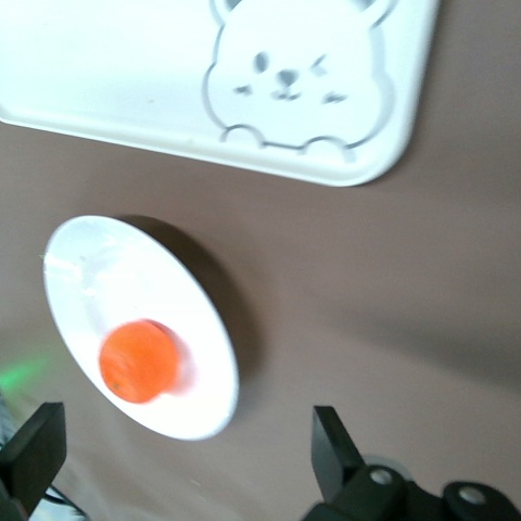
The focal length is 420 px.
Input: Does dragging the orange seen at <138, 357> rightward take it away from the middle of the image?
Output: No.
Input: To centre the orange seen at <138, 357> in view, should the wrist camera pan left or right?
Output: Left.
